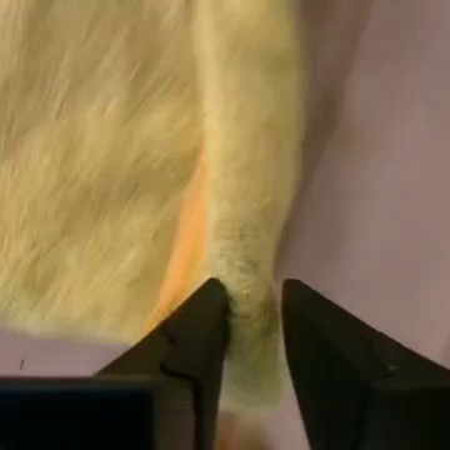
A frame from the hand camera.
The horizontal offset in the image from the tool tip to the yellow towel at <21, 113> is 6.8 cm left.
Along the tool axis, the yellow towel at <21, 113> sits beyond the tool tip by 2.4 cm.
